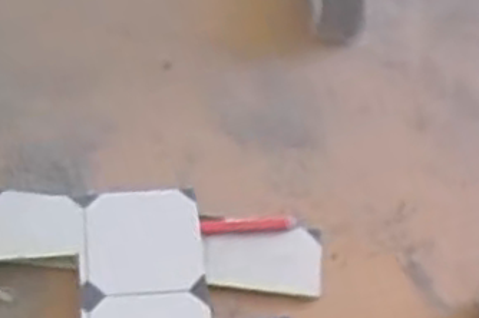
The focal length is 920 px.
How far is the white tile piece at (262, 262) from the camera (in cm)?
108.7
